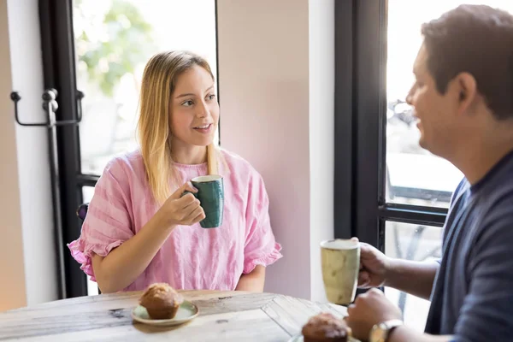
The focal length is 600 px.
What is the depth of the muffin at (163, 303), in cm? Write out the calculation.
Opposite edges: (139, 301), (183, 301)
Real size ≈ 10.2 cm
Size in the image = 183 - 139 = 44 px
Distance = focal length * real size / size in the image = 600 * 10.2 / 44 = 139.1 cm
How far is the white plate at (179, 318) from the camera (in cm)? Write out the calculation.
Opposite edges: (132, 317), (198, 311)
Real size ≈ 15.8 cm
Size in the image = sqrt((198 - 132)^2 + (317 - 311)^2) = 66 px
Distance = focal length * real size / size in the image = 600 * 15.8 / 66 = 143.6 cm
